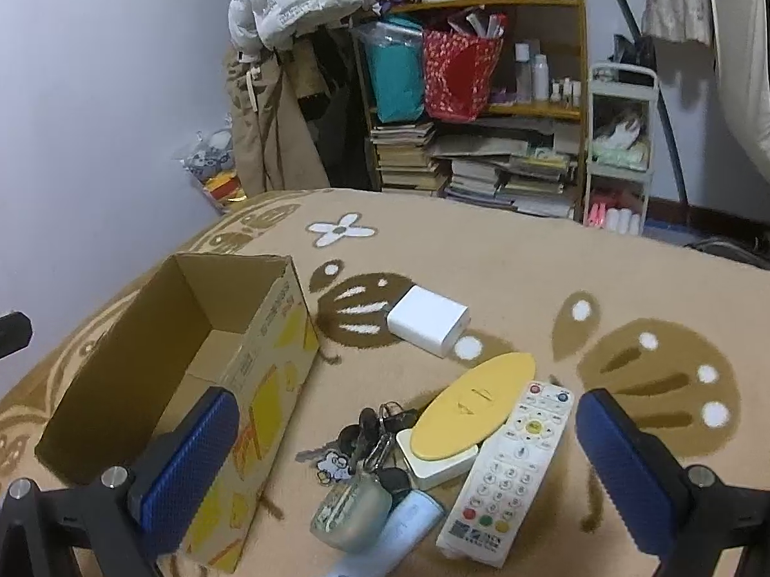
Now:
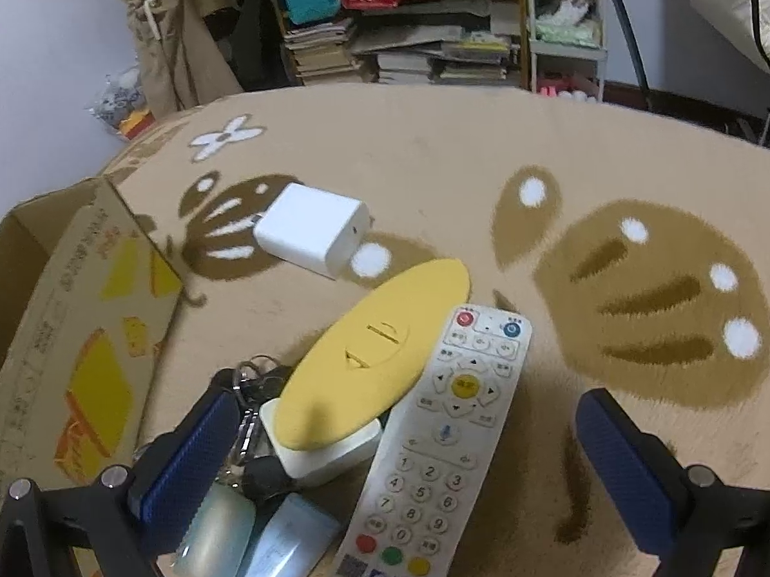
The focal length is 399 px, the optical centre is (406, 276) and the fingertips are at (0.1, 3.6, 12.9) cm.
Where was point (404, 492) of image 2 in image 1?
[495, 484]
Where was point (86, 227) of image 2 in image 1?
[278, 292]
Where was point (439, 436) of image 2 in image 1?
[517, 453]
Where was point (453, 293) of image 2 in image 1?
[525, 374]
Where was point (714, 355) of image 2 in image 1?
[692, 424]
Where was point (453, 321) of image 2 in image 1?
[528, 390]
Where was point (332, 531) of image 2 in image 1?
[439, 512]
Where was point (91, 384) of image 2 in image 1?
[263, 404]
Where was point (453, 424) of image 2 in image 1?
[525, 447]
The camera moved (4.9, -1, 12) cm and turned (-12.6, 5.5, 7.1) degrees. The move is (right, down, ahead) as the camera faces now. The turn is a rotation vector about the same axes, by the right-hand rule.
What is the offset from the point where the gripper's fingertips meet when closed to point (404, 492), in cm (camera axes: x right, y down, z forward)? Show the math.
In image 1: (495, 484)
Lens distortion: too large to triangulate
Depth ≈ 14.1 cm
Right of the camera ≈ -0.1 cm
Down from the camera ≈ 8.6 cm
Offset = (right, down, depth) − fingertips = (-0.1, 8.6, 14.1) − (0.1, 3.6, 12.9) = (-0.2, 5.0, 1.2) cm
Would closing now pinch that exact spot? no
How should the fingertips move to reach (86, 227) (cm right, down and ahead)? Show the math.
In image 1: (278, 292)
Lens distortion: too large to triangulate
Depth ≈ 17.1 cm
Right of the camera ≈ -18.3 cm
Down from the camera ≈ -2.8 cm
Offset = (right, down, depth) − fingertips = (-18.3, -2.8, 17.1) − (0.1, 3.6, 12.9) = (-18.4, -6.4, 4.2) cm
Would closing now pinch that exact spot? no
